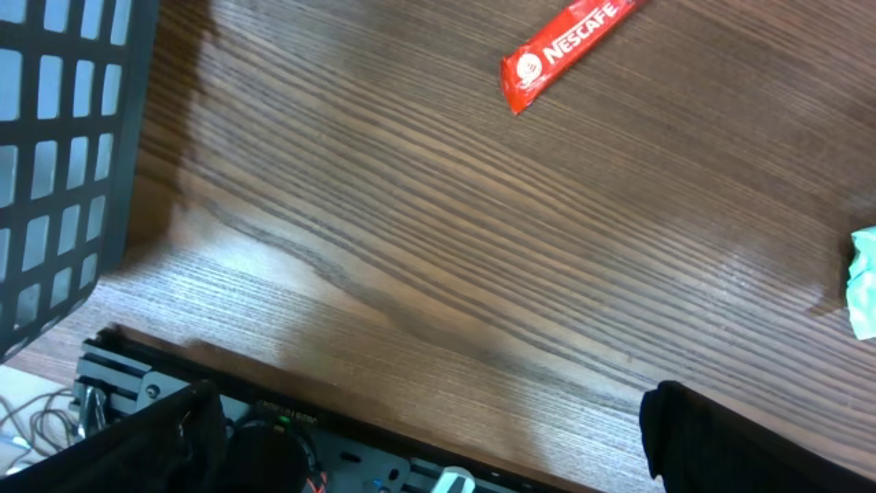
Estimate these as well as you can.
The gripper is lined up with the red Nescafe stick sachet once it moves 0.06 metres right and 0.05 metres up.
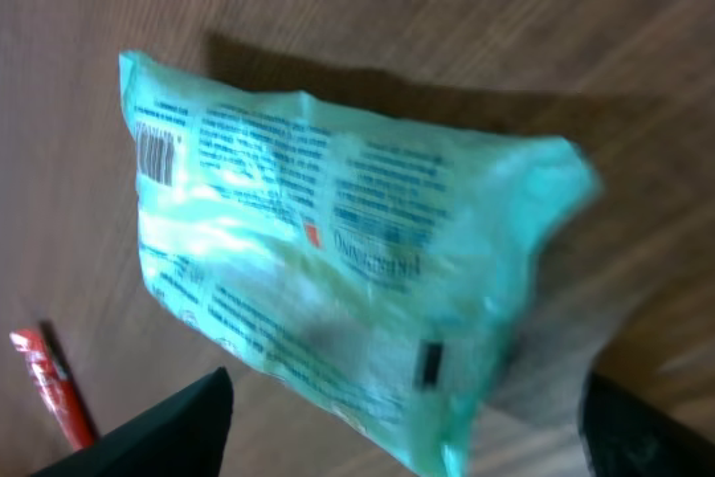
The gripper is lined up with the bag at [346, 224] once it moves 0.01 metres left and 0.04 metres up.
